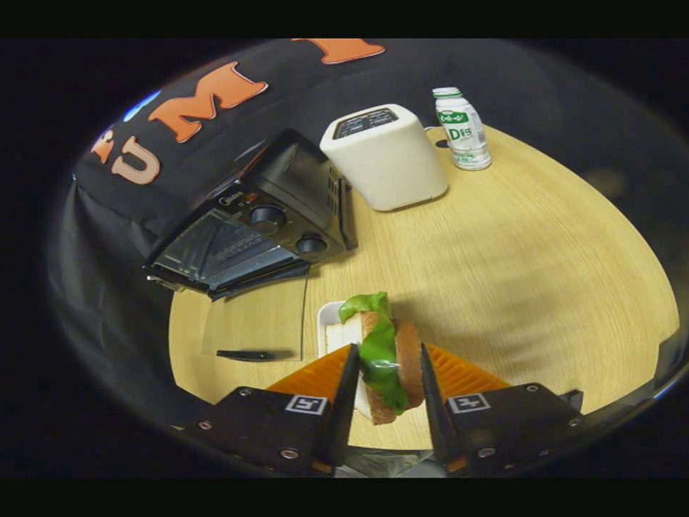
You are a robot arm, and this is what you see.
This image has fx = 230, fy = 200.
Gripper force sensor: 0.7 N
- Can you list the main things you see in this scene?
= A black toaster oven, a white toaster, a white and green bottle, a sandwich, a cutting board and a knife-like object with a black handle on a table, with orange letters behind.
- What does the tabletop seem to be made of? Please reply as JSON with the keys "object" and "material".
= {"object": "tabletop", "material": "wood or wood-look laminate"}
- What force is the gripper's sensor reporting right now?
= 0.7 N
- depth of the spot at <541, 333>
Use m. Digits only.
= 0.157
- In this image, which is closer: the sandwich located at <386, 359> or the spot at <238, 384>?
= sandwich located at <386, 359>
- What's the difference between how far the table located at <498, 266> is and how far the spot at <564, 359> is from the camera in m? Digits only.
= 0.094
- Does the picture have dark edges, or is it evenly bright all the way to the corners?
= Dark edges and corners
